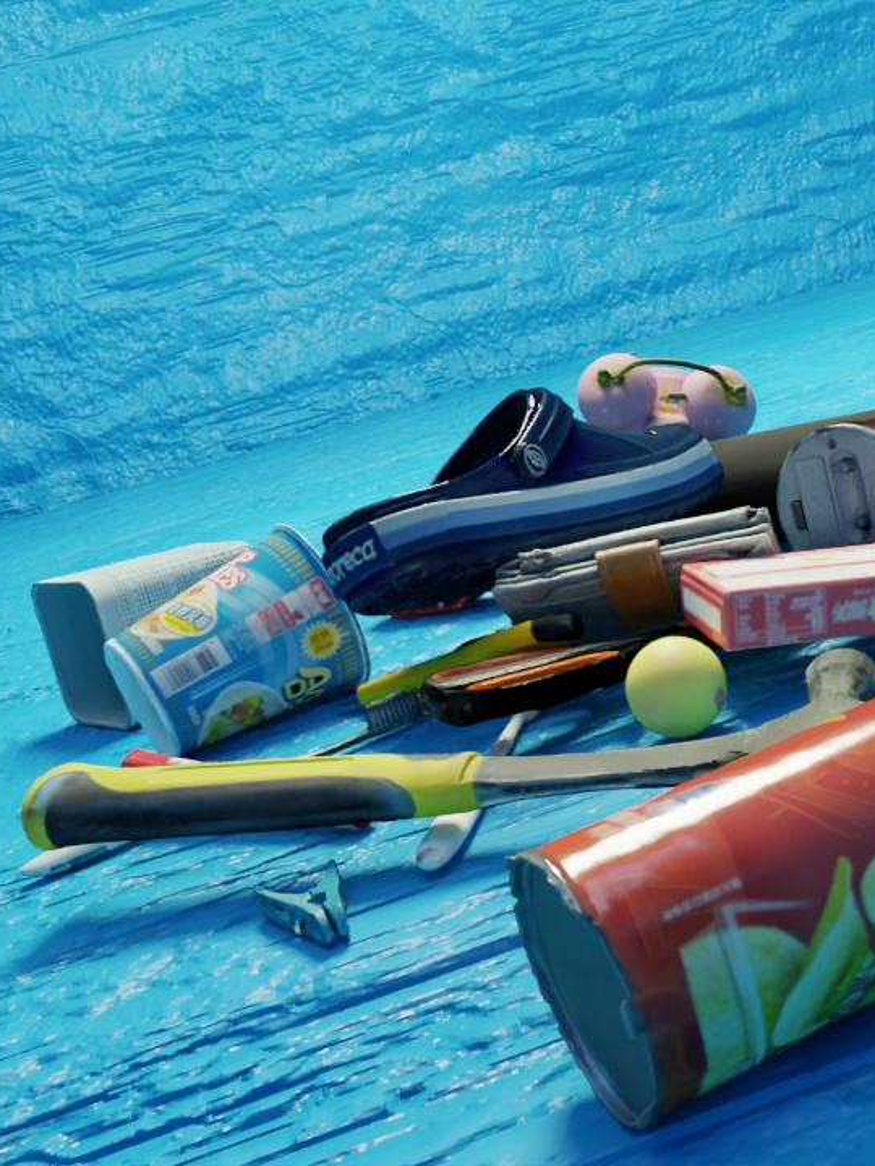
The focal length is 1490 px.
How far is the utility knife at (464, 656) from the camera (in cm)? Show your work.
Edges: (356, 694), (581, 621)
Physical size across the line of sight ≈ 11.4 cm
Apparent size = √((581 - 356)² + (694 - 621)²) = 237 px
Distance = focal length × physical size / apparent size = 1490 × 11.4 / 237 = 71.7 cm
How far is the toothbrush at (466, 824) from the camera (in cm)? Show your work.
Edges: (532, 711), (424, 872)
Physical size across the line of sight ≈ 7.9 cm
Apparent size = √((532 - 424)² + (872 - 711)²) = 194 px
Distance = focal length × physical size / apparent size = 1490 × 7.9 / 194 = 60.7 cm
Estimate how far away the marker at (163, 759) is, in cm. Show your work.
Edges: (125, 756), (366, 822)
Physical size across the line of sight ≈ 10.5 cm
Apparent size = √((366 - 125)² + (822 - 756)²) = 250 px
Distance = focal length × physical size / apparent size = 1490 × 10.5 / 250 = 62.6 cm
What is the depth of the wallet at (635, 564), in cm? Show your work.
Edges: (497, 603), (778, 544)
Physical size across the line of sight ≈ 15.8 cm
Apparent size = √((778 - 497)² + (603 - 544)²) = 287 px
Distance = focal length × physical size / apparent size = 1490 × 15.8 / 287 = 82.0 cm
